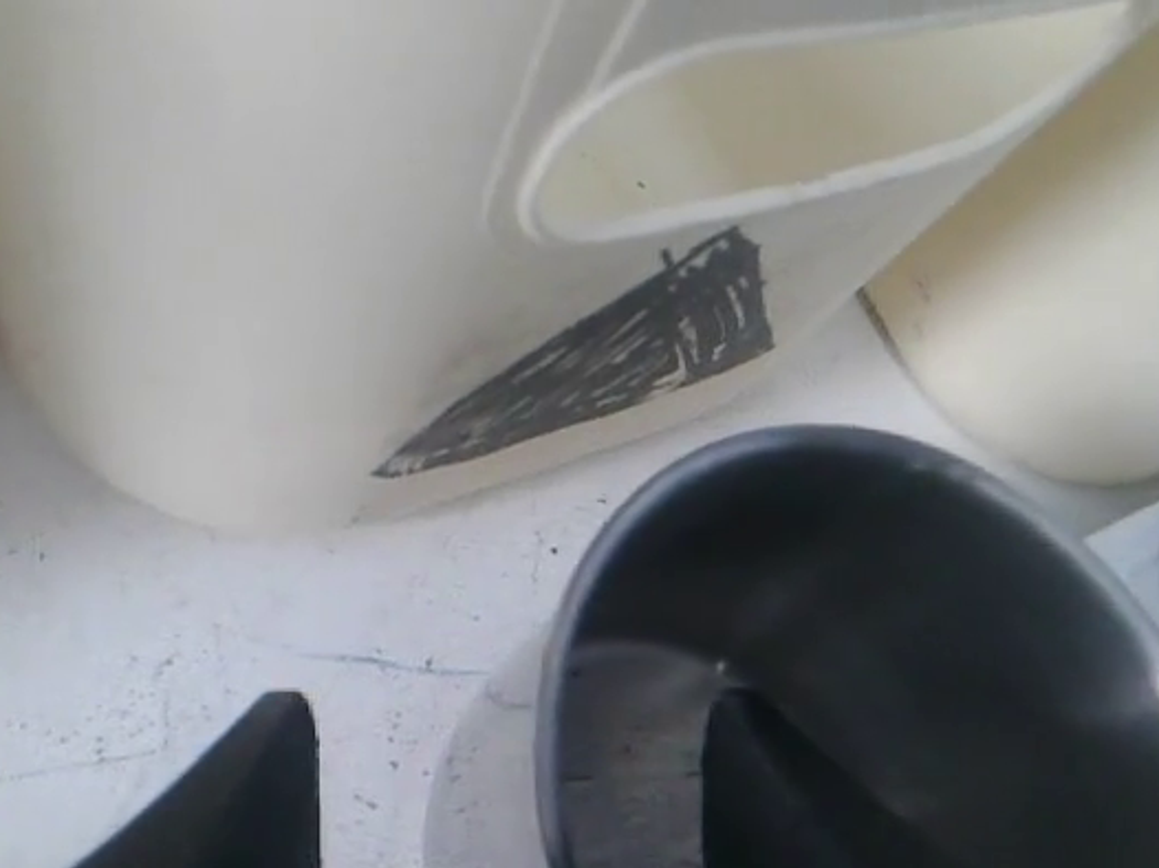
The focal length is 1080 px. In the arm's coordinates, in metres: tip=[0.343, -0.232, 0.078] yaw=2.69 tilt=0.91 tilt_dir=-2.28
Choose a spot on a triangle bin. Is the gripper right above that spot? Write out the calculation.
Triangle bin: pixel (236, 265)
Spot straight below the gripper: (387, 864)
Offset right in the image ≈ -0.038 m
Offset up in the image ≈ 0.041 m
Image right, in the arm's axes = (cos(yaw), sin(yaw)) = (cos(2.69), sin(2.69)) = (-0.900, 0.436)
Image up, in the arm's axes = (-sin(yaw), cos(yaw)) = (-0.436, -0.900)
Move = offset right * image right + offset up * image up = -0.038 * (-0.900, 0.436) + 0.041 * (-0.436, -0.900) = (0.016, -0.053) m
Target = tip + move = (0.343, -0.232) + (0.016, -0.053) = (0.359, -0.285) m
Distance to move = sqrt(0.016^2 + (-0.053)^2) = 0.055 m
Lined up (within 0.02 m)? 0.055 >= 0.02, so no
